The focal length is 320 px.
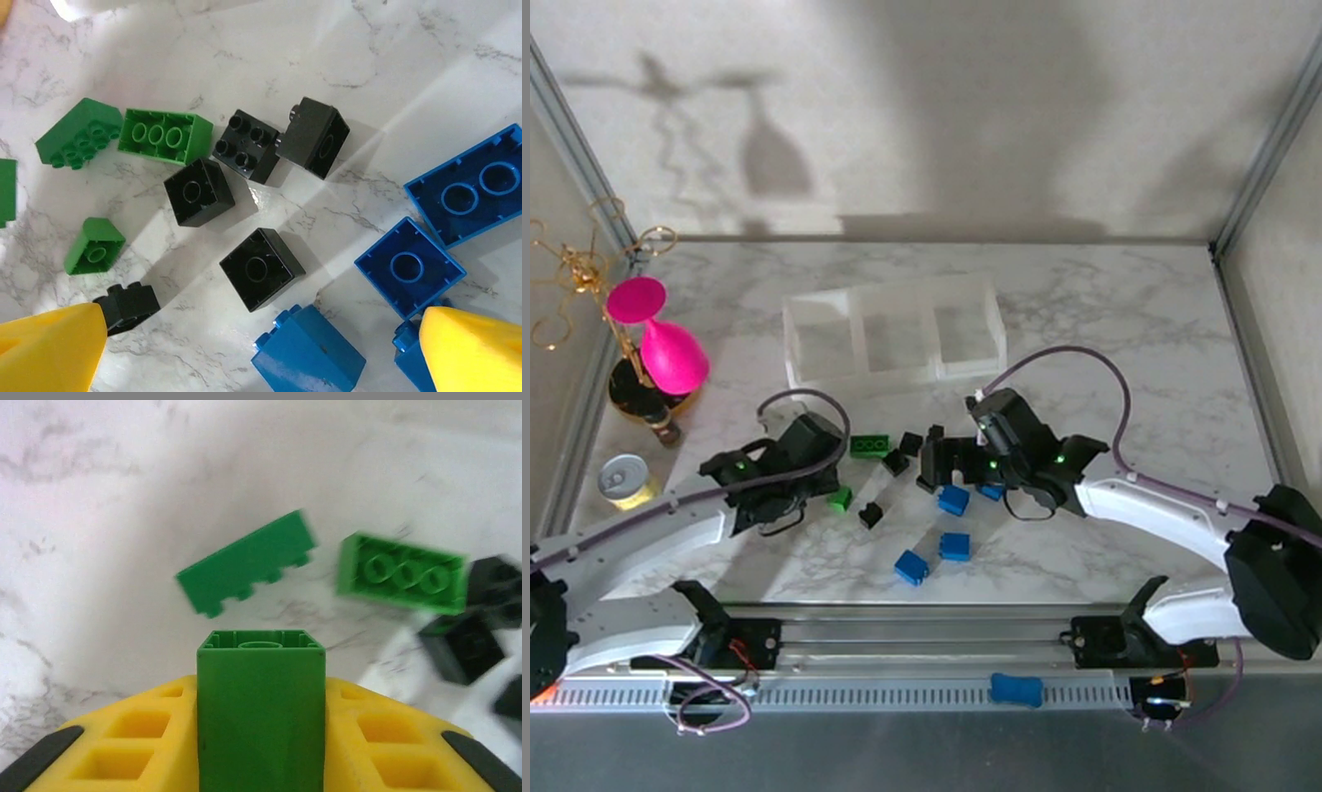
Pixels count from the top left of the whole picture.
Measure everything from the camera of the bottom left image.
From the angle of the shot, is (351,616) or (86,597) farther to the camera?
(351,616)

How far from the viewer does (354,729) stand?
6.5 centimetres

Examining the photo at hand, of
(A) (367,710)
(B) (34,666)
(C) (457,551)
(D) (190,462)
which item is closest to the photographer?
(A) (367,710)

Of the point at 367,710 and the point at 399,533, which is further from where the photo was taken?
the point at 399,533

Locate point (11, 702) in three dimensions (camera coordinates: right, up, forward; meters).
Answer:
(-0.117, -0.050, 0.149)

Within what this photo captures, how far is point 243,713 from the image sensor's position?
3.17 inches

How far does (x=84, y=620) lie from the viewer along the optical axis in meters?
0.157

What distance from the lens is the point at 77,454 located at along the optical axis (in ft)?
0.533

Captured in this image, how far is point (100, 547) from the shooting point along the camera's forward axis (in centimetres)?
16.1

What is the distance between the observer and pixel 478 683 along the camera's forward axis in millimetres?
193

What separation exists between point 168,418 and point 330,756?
0.586 ft

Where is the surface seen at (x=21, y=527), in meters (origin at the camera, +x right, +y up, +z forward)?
(-0.118, 0.034, 0.155)

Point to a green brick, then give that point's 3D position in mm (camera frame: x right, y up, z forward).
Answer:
(262,686), at (0, -23, 81)

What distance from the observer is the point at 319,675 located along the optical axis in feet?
0.266

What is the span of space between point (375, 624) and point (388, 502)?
0.073 meters

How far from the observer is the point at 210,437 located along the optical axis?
175 millimetres

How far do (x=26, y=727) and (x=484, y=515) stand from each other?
280mm

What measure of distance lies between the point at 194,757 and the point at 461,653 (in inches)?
6.07
